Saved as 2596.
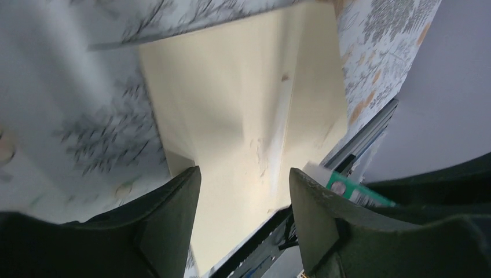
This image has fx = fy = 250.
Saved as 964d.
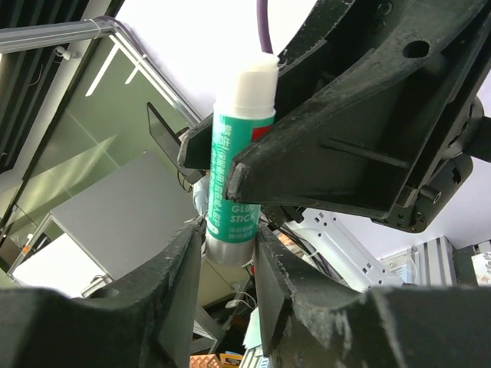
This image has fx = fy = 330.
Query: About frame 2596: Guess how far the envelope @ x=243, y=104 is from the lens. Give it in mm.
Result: 157
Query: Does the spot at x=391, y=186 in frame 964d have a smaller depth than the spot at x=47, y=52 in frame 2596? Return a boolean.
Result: false
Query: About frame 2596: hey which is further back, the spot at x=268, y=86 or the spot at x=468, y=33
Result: spot at x=468, y=33
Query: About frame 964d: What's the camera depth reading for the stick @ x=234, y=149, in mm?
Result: 104
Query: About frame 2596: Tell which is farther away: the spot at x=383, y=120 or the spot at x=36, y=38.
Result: spot at x=383, y=120
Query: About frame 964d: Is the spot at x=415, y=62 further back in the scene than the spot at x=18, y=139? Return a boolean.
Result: false
